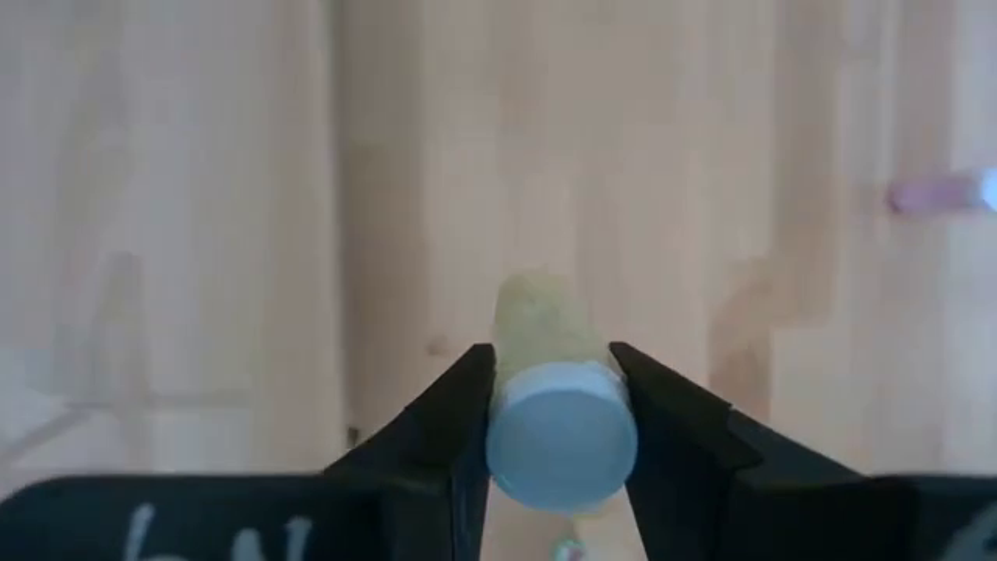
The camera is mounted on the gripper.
[INFO] the white cap seen at (563, 427) distance from lens: 8 cm
